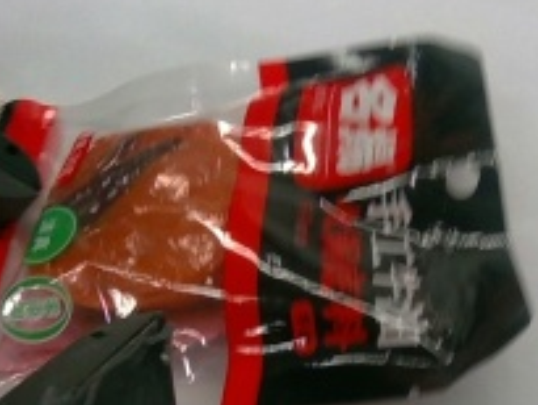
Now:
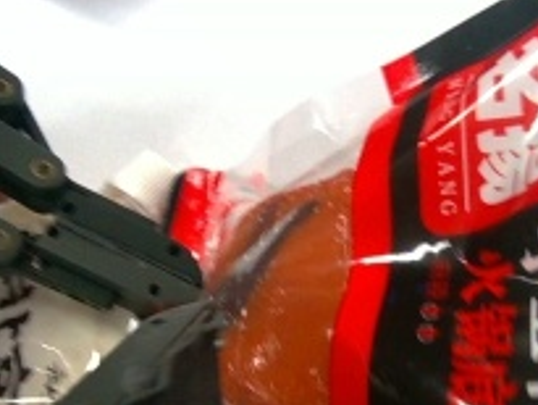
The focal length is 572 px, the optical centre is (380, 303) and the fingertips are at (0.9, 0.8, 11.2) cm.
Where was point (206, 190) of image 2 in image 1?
[41, 122]
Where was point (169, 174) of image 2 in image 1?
[0, 101]
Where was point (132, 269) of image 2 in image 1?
out of view
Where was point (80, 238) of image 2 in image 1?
out of view
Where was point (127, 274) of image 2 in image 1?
out of view
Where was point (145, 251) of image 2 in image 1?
out of view
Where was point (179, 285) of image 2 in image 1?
[16, 184]
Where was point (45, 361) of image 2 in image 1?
out of view
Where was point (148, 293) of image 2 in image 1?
out of view
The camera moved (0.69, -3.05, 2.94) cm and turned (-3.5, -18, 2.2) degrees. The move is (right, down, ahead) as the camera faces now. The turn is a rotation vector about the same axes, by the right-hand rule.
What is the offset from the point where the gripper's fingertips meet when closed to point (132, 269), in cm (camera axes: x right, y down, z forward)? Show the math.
Match in image 1: out of view, so can't triangulate
Depth ≈ 14.3 cm
Right of the camera = (x − centre x) × depth / focal length = (132 − 380) × 14.3 / 572 = -6.2 cm
Down from the camera = (y − centre y) × depth / focal length = (269 − 303) × 14.3 / 572 = -0.9 cm
From the fingertips = (right, down, depth) − fingertips = (-6.2, -0.9, 14.3) − (0.9, 0.8, 11.2) = (-7.1, -1.7, 3.1) cm
Between the fingers? no
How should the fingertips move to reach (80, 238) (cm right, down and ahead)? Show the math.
Match in image 1: out of view, so can't triangulate
Depth ≈ 13.9 cm
Right of the camera = (x − centre x) × depth / focal length = (80 − 380) × 13.9 / 572 = -7.3 cm
Down from the camera = (y − centre y) × depth / focal length = (238 − 303) × 13.9 / 572 = -1.6 cm
From the fingertips = (right, down, depth) − fingertips = (-7.3, -1.6, 13.9) − (0.9, 0.8, 11.2) = (-8.2, -2.4, 2.7) cm
Between the fingers? no
